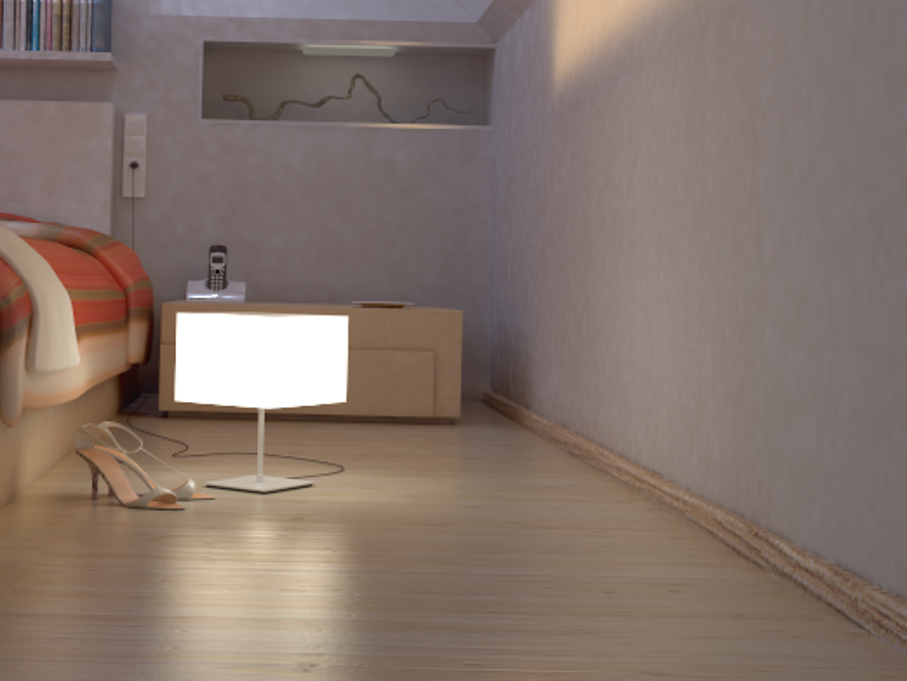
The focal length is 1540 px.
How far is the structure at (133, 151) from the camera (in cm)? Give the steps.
Edge pixels: (134, 113), (133, 199)
Actual size ≈ 29.7 cm
Apparent size = √((134 − 133)² + (199 − 113)²) = 86 px
Distance from the camera = focal length × actual size / apparent size = 1540 × 29.7 / 86 = 531.8 cm
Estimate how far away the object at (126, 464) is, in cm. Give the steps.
Edge pixels: (82, 427), (178, 507)
Actual size ≈ 22.0 cm
Apparent size = √((178 − 82)² + (507 − 427)²) = 125 px
Distance from the camera = focal length × actual size / apparent size = 1540 × 22.0 / 125 = 271.0 cm
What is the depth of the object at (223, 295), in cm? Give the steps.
Edge pixels: (186, 290), (245, 292)
Actual size ≈ 19.5 cm
Apparent size = √((245 − 186)² + (292 − 290)²) = 59 px
Distance from the camera = focal length × actual size / apparent size = 1540 × 19.5 / 59 = 509.0 cm
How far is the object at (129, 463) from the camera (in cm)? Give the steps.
Edge pixels: (76, 431), (212, 498)
Actual size ≈ 27.6 cm
Apparent size = √((212 − 76)² + (498 − 431)²) = 152 px
Distance from the camera = focal length × actual size / apparent size = 1540 × 27.6 / 152 = 279.6 cm
